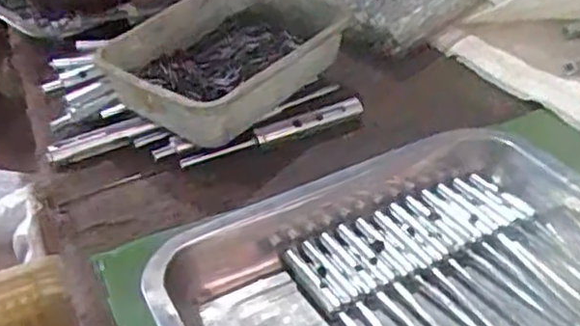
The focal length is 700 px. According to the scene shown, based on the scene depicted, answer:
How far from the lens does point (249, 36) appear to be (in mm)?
598

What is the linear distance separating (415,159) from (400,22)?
0.199m

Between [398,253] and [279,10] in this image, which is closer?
[398,253]

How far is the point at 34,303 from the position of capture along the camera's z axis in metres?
0.855

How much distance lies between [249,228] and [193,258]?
44mm

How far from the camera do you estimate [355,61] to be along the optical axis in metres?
0.597

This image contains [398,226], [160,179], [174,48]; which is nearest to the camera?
[398,226]

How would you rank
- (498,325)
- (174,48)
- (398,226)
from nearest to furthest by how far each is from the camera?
(498,325)
(398,226)
(174,48)

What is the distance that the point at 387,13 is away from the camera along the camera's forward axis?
2.034 feet

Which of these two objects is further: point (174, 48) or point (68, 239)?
point (174, 48)

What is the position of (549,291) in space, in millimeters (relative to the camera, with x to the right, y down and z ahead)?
(145, 72, 397)

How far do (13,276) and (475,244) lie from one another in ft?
1.971

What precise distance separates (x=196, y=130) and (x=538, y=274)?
9.58 inches

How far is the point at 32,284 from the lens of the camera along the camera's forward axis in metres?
0.827

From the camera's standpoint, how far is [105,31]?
61.5 cm

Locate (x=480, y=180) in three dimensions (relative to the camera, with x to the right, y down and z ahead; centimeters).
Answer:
(12.4, 1.2, 46.0)

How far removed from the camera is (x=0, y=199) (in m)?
1.061

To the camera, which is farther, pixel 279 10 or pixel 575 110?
pixel 279 10

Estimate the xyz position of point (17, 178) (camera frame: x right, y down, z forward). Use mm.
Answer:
(-422, 25, 1066)

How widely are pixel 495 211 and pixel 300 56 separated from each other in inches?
6.98

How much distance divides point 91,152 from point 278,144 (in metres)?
0.140

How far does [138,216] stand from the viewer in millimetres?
474

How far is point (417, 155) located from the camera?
45.7cm
